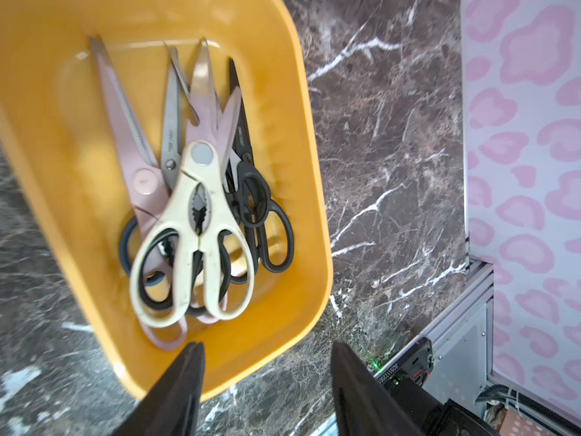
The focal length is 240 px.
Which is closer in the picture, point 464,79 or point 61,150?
point 61,150

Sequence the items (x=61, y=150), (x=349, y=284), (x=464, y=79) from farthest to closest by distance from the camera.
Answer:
(x=464, y=79)
(x=349, y=284)
(x=61, y=150)

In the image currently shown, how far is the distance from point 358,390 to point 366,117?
0.276 m

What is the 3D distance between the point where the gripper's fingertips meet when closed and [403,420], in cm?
4.9

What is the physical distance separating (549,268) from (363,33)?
507 millimetres

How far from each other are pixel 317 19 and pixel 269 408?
1.304 ft

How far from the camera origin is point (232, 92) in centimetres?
19.8

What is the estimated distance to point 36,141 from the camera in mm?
111

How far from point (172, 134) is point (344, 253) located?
8.95 inches

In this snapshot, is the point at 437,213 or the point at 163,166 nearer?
the point at 163,166

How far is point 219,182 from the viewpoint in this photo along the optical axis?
6.88 inches

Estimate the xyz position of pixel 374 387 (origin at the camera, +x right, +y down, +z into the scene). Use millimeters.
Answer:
(24, 46, 73)

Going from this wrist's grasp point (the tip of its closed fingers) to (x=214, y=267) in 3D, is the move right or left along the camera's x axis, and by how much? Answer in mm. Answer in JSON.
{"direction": "left", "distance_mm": 47}

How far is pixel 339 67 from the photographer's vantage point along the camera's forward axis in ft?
0.855

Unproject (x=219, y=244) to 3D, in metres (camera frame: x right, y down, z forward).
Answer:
(-0.054, 0.019, 0.179)

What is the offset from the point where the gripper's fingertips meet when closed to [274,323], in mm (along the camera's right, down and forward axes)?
(-6, 38, 120)

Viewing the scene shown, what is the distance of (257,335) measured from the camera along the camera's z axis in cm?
20.8

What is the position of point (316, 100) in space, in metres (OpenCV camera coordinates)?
(0.025, -0.113, 0.253)

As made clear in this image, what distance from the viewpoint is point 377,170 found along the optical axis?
0.316m

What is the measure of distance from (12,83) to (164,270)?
129 millimetres

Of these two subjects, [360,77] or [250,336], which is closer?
[250,336]

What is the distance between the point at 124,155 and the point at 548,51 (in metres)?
0.552

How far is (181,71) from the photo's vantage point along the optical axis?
6.93 inches

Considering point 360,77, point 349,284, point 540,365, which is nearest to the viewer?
point 360,77

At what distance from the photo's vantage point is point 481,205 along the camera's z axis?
1.692 ft

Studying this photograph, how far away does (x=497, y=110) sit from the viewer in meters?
0.441

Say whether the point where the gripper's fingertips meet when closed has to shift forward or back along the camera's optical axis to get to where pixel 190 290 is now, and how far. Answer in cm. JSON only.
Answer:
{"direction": "forward", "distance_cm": 7.0}
